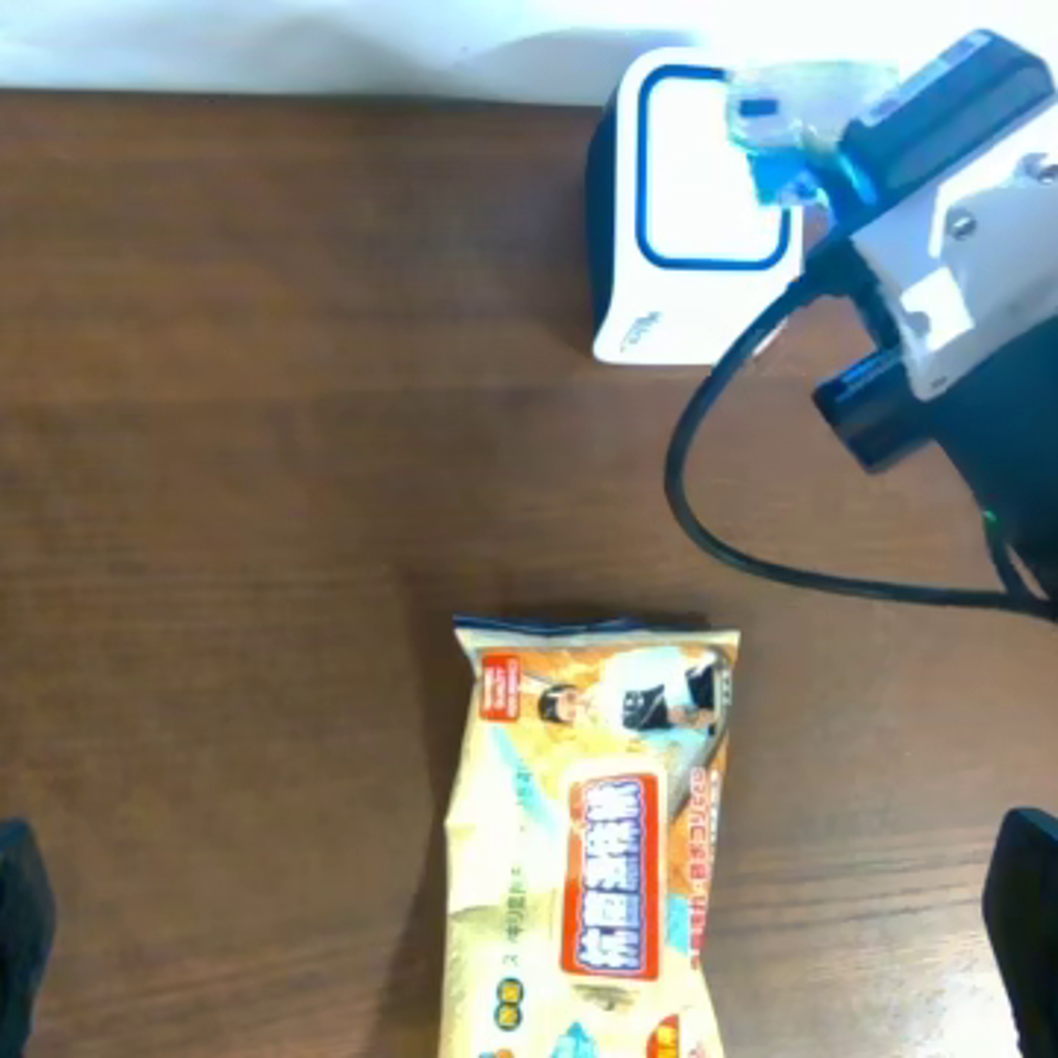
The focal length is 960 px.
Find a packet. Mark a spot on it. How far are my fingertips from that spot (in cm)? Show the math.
Where the fingertips would meet: at (519, 870), depth ≈ 9.5 cm
Packet: at (592, 765), depth ≈ 41.8 cm
Ahead = object depth - fingertip depth = 41.8 - 9.5 = 32.3 cm
Right of the fingertips ≈ 2.8 cm
Down from the fingertips ≈ 6.8 cm
Straight-line distance = sqrt(ahead^2 + right^2 + down^2) = sqrt(32.3^2 + 2.8^2 + 6.8^2) = 33.1 cm
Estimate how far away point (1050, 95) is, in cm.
20.5
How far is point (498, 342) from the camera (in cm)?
47.0
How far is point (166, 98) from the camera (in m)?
0.45
